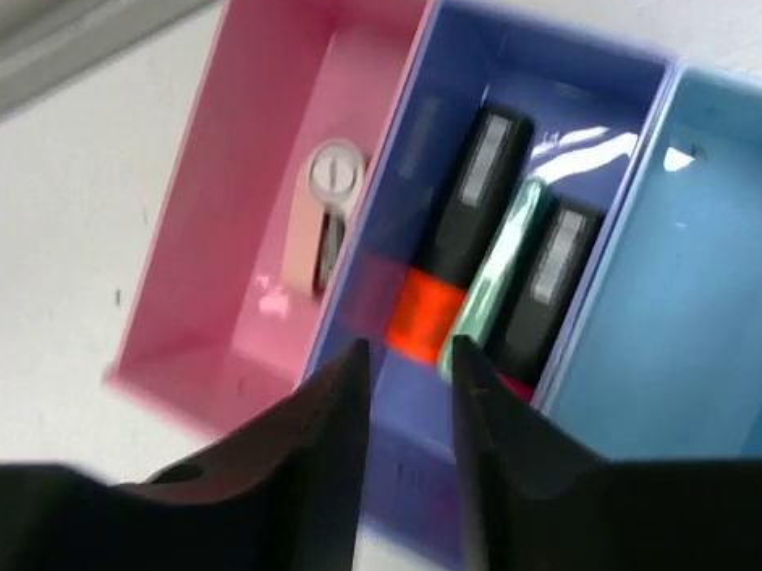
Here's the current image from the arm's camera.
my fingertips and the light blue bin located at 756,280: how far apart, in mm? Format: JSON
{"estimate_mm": 148}

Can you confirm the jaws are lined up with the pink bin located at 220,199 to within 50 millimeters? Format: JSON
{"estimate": false}

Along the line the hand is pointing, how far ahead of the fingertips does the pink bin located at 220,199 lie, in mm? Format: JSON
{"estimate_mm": 102}

